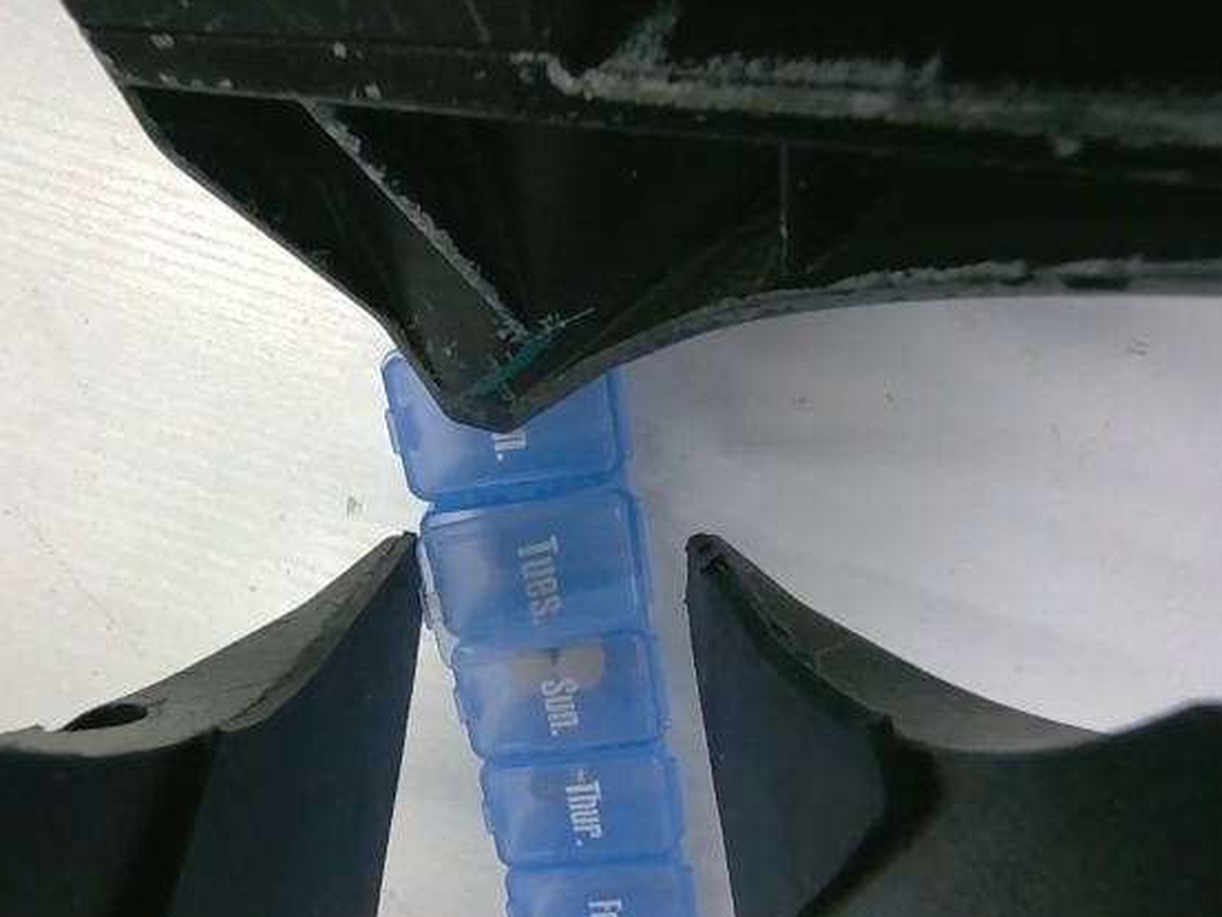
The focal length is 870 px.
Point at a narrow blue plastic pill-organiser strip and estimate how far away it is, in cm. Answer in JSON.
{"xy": [533, 562], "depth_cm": 14.6}
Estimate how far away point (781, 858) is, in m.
0.085
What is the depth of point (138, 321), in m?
0.161
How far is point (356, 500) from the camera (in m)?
0.173
